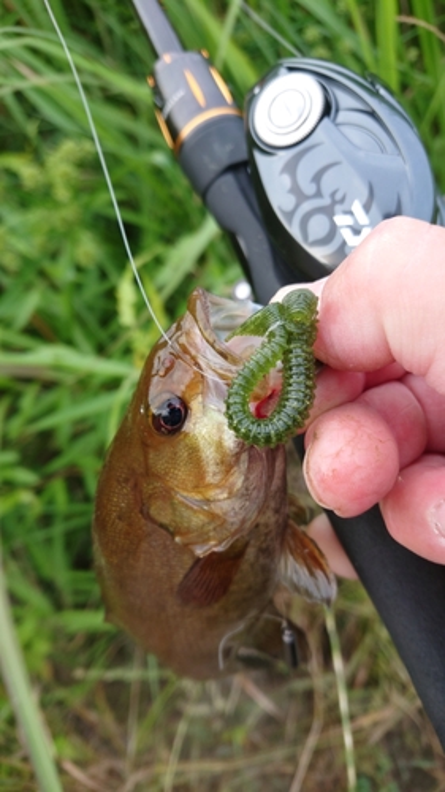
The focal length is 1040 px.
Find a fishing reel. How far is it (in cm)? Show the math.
Pixel: (333, 162)
Edge pixels: (292, 59), (361, 239)
Apparent size = √((361 − 292)² + (239 − 59)²) = 193 px
Physical size ≈ 5.5 cm
Depth = focal length × physical size / apparent size = 1040 × 5.5 / 193 = 29.6 cm
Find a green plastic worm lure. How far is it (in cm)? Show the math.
Pixel: (295, 369)
Edge pixels: (258, 445), (298, 290)
Apparent size = √((298 − 258)² + (445 − 290)²) = 160 px
Physical size ≈ 3.8 cm
Depth = focal length × physical size / apparent size = 1040 × 3.8 / 160 = 24.7 cm
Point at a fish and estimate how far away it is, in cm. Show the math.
Pixel: (200, 510)
Edge pixels: (190, 295), (216, 675)
Apparent size = √((216 − 190)² + (675 − 295)²) = 381 px
Physical size ≈ 11.5 cm
Depth = focal length × physical size / apparent size = 1040 × 11.5 / 381 = 31.4 cm
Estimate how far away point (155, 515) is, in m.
0.312
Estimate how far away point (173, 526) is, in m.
0.310
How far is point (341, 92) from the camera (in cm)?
29.9
